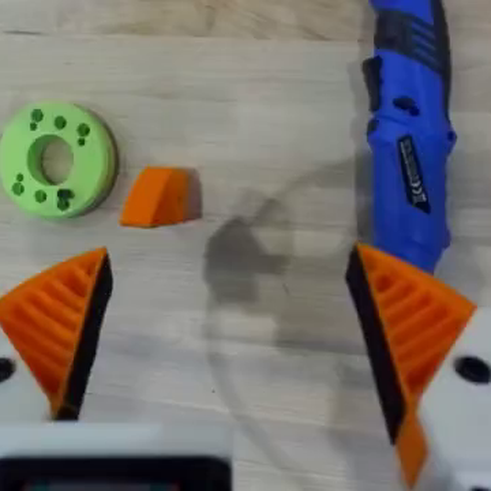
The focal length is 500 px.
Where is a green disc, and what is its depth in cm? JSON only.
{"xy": [49, 122], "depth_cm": 36.8}
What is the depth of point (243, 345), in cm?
37.7
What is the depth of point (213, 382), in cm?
38.2
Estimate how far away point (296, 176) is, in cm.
36.2
